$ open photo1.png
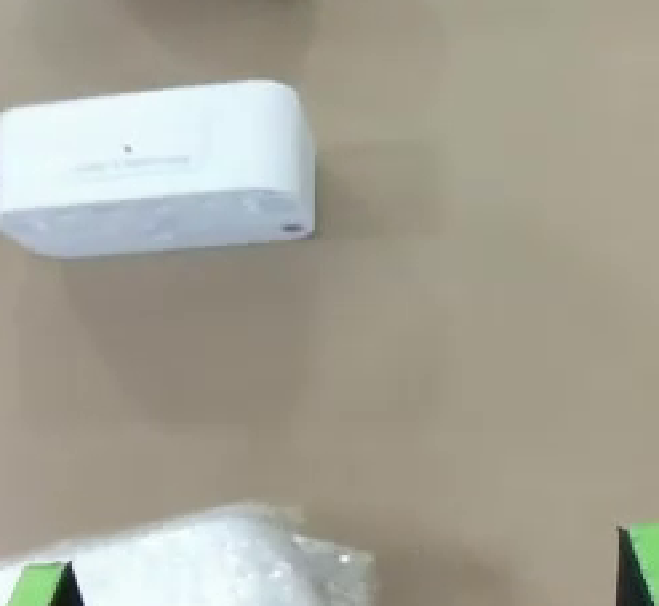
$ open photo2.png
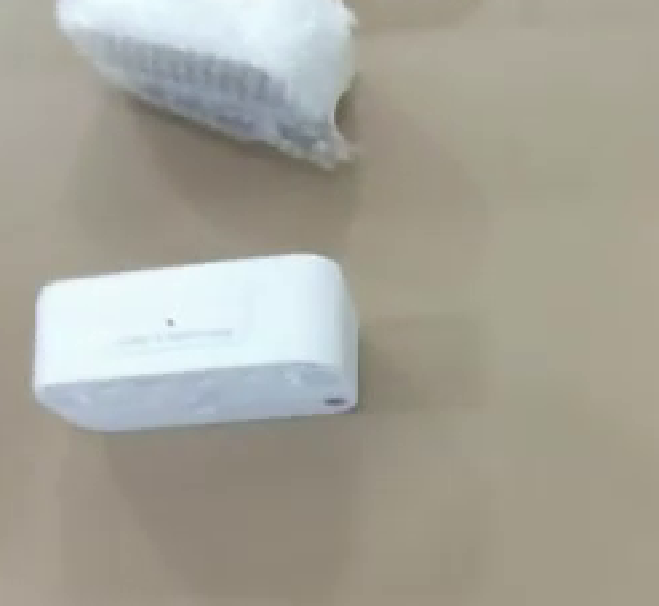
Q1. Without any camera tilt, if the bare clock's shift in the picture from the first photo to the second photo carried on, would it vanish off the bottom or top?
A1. bottom

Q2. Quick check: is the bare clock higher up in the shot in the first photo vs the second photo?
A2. yes

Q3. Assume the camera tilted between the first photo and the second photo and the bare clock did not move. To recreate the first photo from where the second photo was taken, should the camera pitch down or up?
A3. down

